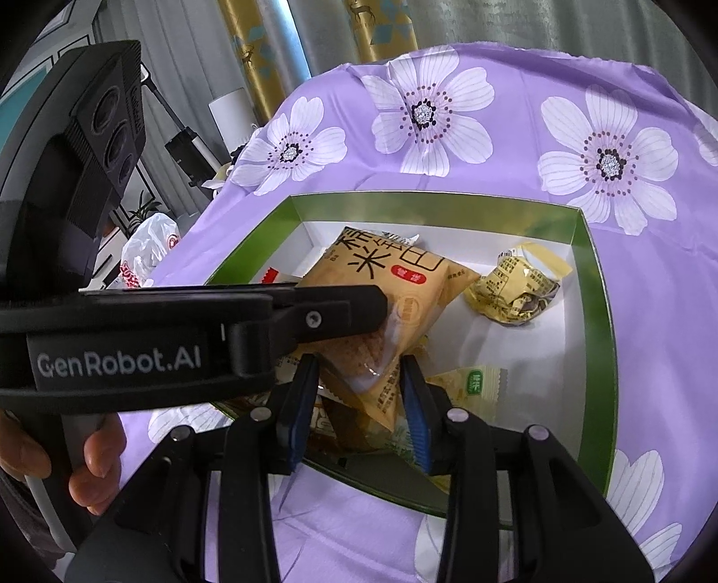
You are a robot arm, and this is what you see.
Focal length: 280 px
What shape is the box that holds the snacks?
It is rectangular with straight sides.
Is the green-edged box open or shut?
The box is open, with its contents showing.
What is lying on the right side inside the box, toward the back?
A crumpled gold and yellow wrapper
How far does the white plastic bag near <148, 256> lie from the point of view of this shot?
61.1 cm.
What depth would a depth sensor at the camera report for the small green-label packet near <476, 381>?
13.3 cm.
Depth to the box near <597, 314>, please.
10.6 cm.
